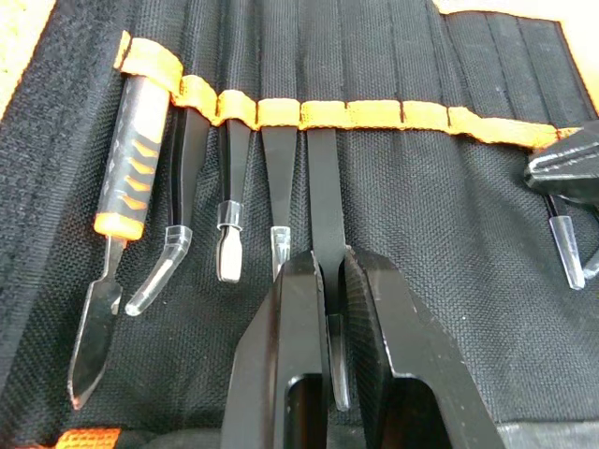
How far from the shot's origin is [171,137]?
0.359 ft

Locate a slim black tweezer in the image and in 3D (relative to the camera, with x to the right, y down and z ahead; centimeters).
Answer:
[325, 210], at (0.8, -0.4, 10.8)

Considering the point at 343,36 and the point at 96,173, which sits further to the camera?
the point at 343,36

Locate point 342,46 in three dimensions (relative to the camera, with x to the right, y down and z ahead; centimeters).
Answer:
(1.5, -6.4, 13.3)

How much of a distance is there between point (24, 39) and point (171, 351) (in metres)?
0.085

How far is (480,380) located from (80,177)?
0.114m

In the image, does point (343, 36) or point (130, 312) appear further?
point (343, 36)

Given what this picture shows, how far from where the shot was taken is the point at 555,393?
99 mm

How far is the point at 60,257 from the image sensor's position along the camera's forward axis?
0.085 m

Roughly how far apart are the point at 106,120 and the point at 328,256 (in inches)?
2.74

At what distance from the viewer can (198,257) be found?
10.3 cm

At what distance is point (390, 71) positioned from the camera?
131mm

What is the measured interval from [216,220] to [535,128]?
117mm

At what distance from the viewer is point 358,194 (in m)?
0.113

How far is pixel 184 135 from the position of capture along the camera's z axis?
0.109m

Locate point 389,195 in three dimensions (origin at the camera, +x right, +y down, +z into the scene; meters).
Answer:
(0.028, -0.009, 0.113)

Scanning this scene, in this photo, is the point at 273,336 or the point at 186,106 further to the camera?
the point at 186,106

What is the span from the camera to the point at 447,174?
122 mm
